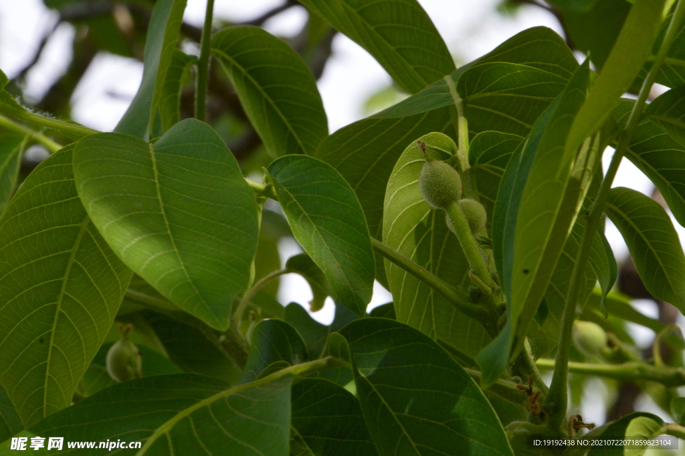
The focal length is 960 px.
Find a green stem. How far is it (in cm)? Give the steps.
Location: (441, 288)
Edges: (371, 240), (497, 329)
Span in the image = √((497 − 371)² + (329 − 240)²) = 154 px
Real span ≈ 6.8 cm
Depth = focal length × real span ÷ span in the image = 960 × 6.8 ÷ 154 = 42.4 cm
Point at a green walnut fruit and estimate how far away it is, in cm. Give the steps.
Location: (439, 183)
Edges: (428, 160), (449, 204)
Span in the image = √((449 − 428)² + (204 − 160)²) = 49 px
Real span ≈ 2.2 cm
Depth = focal length × real span ÷ span in the image = 960 × 2.2 ÷ 49 = 43.1 cm
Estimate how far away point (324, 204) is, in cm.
40.1
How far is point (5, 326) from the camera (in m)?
0.41
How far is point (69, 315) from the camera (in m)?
0.42
